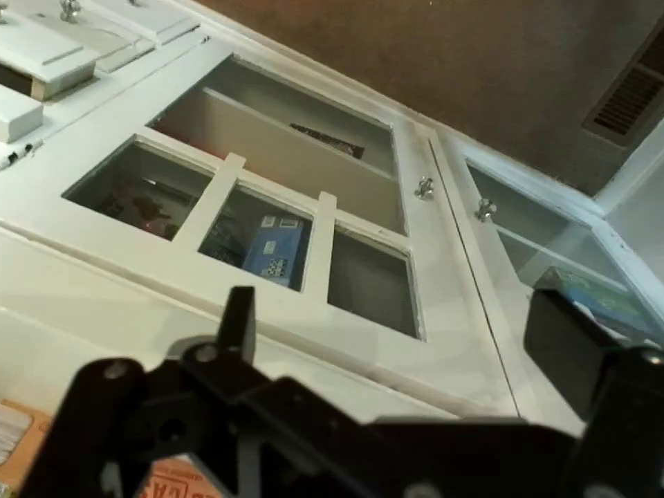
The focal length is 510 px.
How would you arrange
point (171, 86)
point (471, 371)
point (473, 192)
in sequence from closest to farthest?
point (471, 371), point (171, 86), point (473, 192)

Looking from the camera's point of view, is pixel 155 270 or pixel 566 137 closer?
pixel 155 270

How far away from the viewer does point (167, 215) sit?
52.7 cm

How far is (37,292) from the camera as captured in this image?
13.25 inches

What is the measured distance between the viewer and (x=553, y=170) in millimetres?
1323

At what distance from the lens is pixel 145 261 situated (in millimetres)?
427

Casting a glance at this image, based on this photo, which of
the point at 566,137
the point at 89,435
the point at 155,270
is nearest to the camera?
the point at 89,435

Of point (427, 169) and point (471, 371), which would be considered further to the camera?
point (427, 169)

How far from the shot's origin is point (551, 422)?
51.2 cm

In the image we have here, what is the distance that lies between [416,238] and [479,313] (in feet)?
0.488

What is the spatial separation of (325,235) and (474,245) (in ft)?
0.928

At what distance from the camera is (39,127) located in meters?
0.502

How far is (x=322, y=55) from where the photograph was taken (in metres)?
1.202

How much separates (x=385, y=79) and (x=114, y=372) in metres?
1.216

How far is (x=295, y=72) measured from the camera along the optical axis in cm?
114.5

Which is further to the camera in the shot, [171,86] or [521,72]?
[521,72]

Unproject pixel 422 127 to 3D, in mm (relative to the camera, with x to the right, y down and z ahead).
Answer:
(215, -290, 1233)

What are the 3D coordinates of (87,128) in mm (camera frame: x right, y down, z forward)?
(-273, -134, 548)

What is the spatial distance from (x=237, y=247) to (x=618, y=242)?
1048 mm

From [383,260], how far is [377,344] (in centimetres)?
18.9

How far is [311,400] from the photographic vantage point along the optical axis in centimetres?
9.2

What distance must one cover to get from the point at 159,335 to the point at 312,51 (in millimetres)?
1004

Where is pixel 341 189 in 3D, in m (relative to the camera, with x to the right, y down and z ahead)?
(0.015, -0.098, 0.847)
